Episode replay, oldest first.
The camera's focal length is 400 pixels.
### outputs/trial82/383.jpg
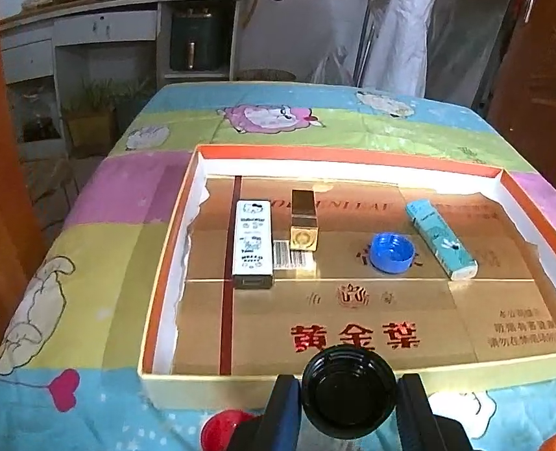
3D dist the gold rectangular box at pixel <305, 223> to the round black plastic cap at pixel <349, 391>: 6.3 inches.
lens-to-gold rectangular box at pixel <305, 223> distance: 10.4 inches.
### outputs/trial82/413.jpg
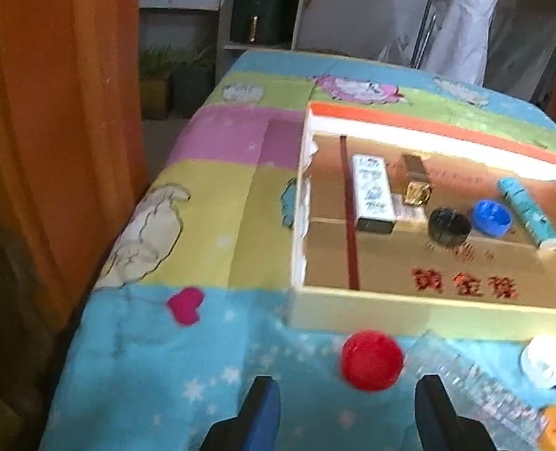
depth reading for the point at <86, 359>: 6.9 inches.
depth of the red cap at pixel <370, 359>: 7.0 inches.
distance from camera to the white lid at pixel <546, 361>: 7.2 inches.
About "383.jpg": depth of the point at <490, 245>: 11.5 inches.
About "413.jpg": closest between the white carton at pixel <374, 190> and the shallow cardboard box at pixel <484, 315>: The shallow cardboard box.
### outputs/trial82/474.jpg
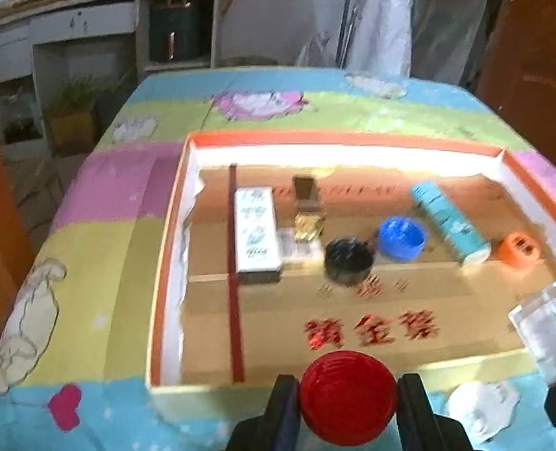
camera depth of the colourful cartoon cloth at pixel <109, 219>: 11.0 inches.
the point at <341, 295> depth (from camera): 8.9 inches.
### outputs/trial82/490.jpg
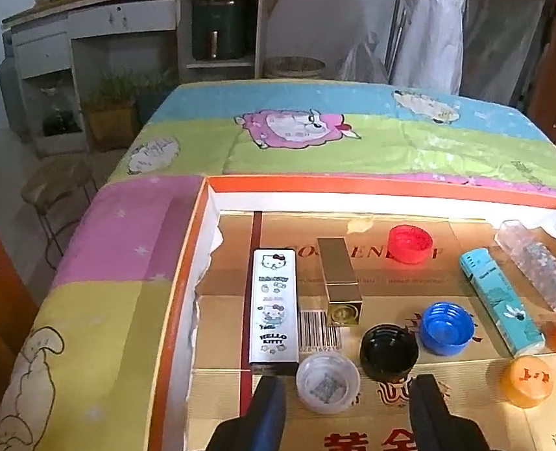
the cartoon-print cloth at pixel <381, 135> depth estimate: 16.3 inches.
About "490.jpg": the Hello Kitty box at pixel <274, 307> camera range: 8.2 inches.
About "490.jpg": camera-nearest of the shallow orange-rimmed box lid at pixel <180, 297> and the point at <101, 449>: The point at <101, 449>.
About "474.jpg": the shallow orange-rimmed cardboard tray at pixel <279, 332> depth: 8.2 inches.
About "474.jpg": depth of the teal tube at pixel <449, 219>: 10.5 inches.
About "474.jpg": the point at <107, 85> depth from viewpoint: 68.9 inches.
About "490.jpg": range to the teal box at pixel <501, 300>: 8.3 inches.
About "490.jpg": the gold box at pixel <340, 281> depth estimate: 8.4 inches.
